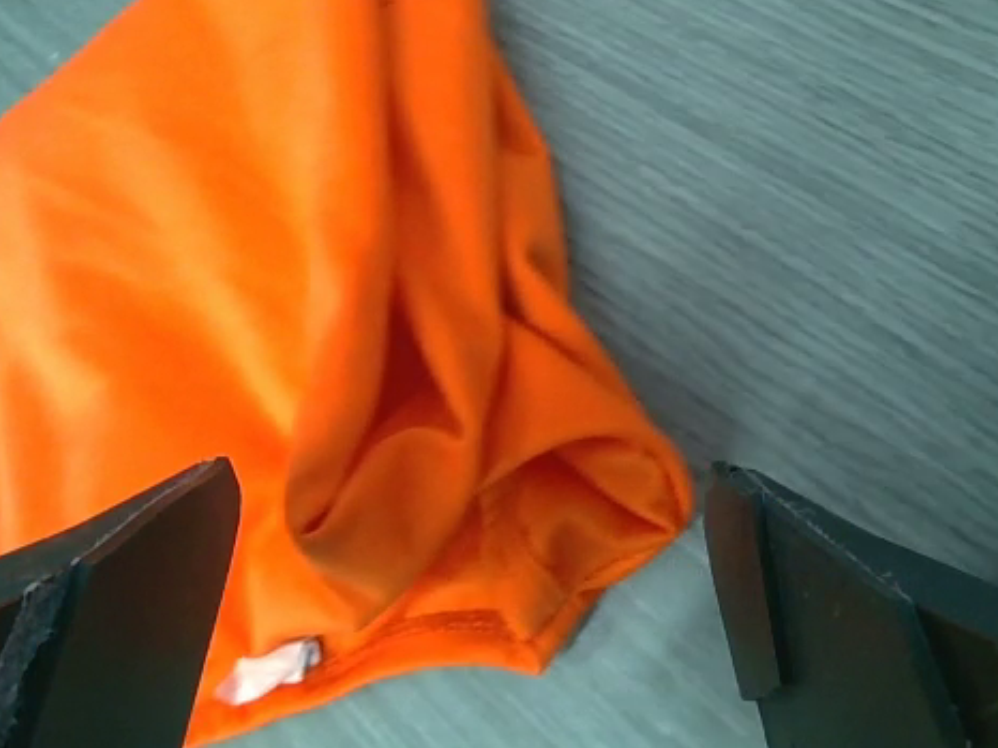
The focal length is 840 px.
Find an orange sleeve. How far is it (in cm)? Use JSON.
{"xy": [260, 234], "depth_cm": 20.4}
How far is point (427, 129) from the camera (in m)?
0.183
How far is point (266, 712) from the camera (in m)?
0.221
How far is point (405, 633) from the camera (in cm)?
20.1
